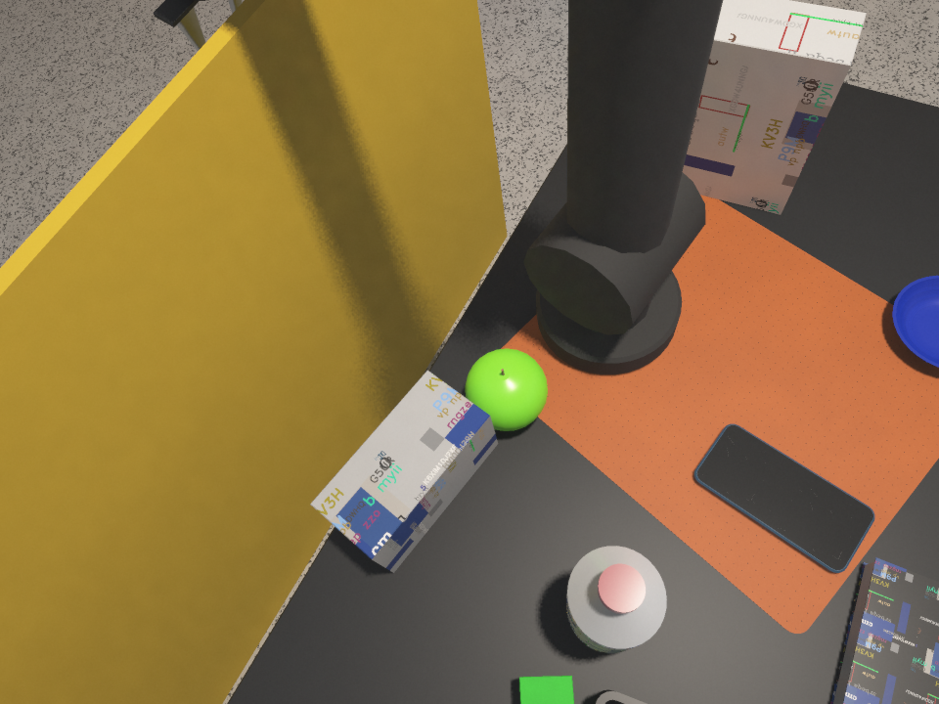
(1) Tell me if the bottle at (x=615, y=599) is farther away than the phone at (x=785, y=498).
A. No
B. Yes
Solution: A
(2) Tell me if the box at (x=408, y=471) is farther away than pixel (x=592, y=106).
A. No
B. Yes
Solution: B
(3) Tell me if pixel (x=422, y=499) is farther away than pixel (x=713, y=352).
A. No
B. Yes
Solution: A
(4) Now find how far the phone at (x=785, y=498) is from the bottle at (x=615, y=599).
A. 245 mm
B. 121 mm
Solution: A
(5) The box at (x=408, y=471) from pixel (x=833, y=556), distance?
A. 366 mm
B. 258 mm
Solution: A
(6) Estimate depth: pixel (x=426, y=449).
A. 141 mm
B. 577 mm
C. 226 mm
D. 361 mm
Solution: B
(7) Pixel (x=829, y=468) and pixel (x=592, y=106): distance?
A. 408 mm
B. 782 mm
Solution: A
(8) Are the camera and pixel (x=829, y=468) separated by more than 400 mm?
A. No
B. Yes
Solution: B
